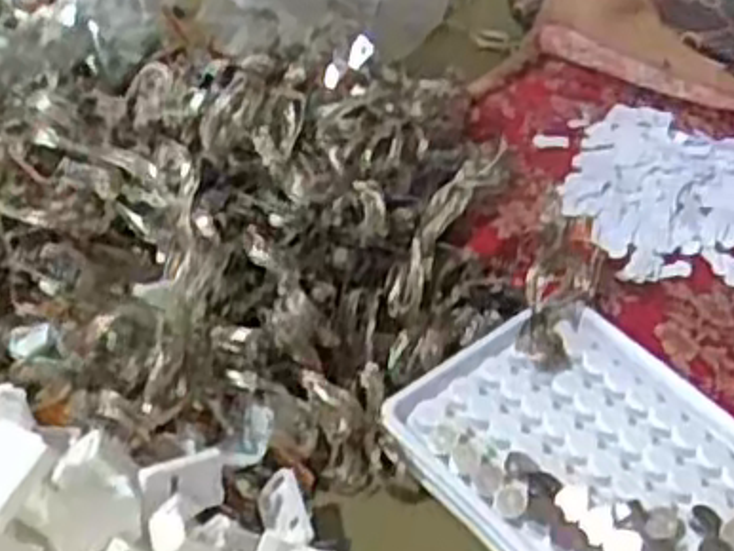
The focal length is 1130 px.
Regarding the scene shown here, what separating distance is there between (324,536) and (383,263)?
4.76 inches

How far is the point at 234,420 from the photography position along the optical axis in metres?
0.427

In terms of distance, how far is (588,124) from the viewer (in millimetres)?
561

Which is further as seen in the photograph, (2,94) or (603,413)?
(2,94)

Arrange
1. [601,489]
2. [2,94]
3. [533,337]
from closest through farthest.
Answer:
1. [601,489]
2. [533,337]
3. [2,94]

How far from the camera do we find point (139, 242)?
457 mm

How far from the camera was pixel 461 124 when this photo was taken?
0.563m

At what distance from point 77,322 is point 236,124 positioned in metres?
0.095

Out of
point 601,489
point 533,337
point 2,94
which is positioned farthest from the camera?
point 2,94

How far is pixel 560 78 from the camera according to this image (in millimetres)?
582

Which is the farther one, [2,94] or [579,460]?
[2,94]

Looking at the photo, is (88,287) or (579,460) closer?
(579,460)

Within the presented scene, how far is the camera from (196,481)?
381mm

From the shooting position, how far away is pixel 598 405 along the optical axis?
41.6 cm

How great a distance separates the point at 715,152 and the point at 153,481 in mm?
304

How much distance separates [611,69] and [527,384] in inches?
8.49

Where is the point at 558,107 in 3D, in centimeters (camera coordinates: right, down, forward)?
(9.9, -8.7, 57.5)

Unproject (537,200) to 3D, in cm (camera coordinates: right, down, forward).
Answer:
(7.9, -3.5, 52.2)

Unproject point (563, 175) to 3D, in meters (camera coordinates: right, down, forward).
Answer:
(0.094, -0.048, 0.533)

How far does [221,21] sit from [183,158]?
0.671ft

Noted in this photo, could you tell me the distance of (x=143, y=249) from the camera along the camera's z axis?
45.3cm

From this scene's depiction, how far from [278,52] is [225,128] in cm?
13.4

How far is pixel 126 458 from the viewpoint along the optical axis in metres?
0.377
